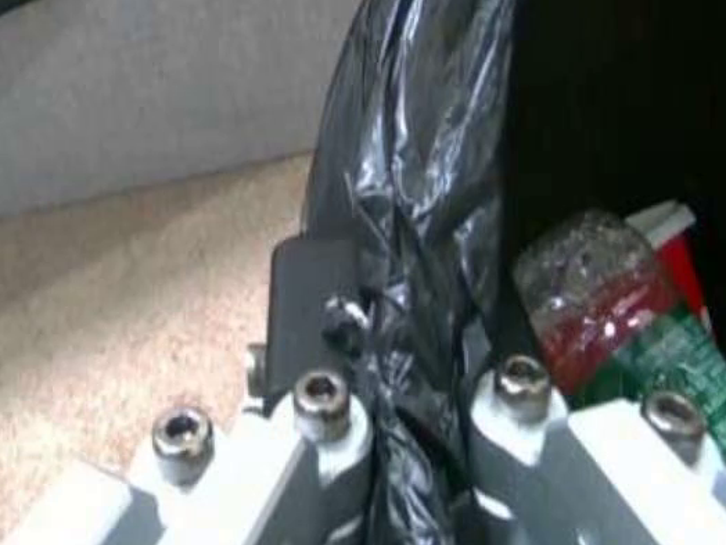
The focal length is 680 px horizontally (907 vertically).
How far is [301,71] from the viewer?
21.34 inches

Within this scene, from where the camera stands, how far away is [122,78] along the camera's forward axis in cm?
52.2

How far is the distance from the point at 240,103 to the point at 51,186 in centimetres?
19.1

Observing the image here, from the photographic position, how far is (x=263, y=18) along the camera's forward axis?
1.662 feet

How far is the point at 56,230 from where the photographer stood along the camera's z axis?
59.3cm

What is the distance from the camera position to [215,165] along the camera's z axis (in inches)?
23.44

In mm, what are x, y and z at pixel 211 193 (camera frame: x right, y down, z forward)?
(-137, -53, 589)

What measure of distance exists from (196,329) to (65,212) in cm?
18.5

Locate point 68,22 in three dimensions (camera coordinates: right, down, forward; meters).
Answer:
(-0.223, -0.142, 0.481)

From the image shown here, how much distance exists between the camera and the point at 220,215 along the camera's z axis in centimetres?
57.5

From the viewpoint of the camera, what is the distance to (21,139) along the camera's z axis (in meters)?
0.549

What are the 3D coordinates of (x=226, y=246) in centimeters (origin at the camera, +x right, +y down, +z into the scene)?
(-11.6, -1.7, 55.7)

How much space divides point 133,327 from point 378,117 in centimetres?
45.0

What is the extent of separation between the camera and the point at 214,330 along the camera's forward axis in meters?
0.515

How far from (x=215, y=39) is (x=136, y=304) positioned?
0.571 feet

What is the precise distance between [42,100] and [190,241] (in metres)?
0.151

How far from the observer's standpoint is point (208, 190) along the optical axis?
59.1cm

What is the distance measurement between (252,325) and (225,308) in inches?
1.02
